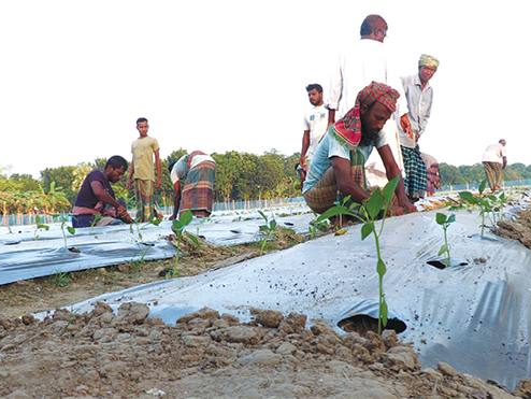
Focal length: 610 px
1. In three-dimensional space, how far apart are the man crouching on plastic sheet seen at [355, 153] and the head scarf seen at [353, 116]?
I get 0.28 m.
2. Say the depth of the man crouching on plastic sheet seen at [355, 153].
The man crouching on plastic sheet seen at [355, 153] sits about 4.01 m away.
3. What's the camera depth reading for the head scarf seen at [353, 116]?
Estimated at 3.84 m.
